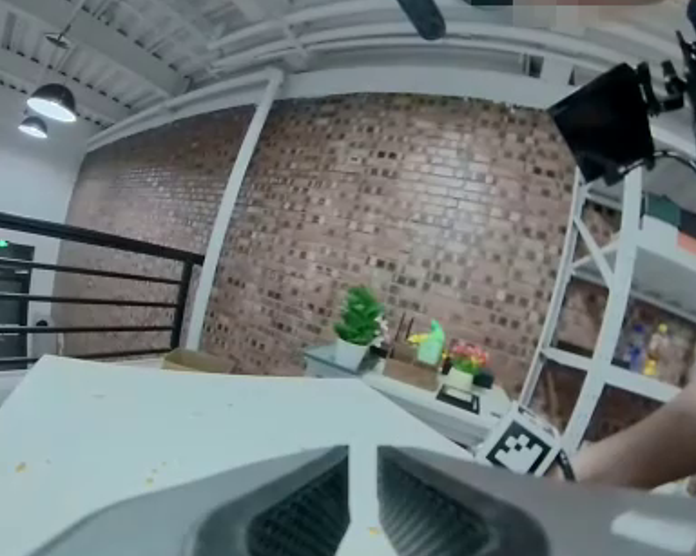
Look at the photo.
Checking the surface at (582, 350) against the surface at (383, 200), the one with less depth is the surface at (582, 350).
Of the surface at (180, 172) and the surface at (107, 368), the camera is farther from the surface at (180, 172).
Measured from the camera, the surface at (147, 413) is 34 cm away.
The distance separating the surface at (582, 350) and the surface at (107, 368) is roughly 178 cm.
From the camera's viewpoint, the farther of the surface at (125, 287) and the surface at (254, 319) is the surface at (125, 287).
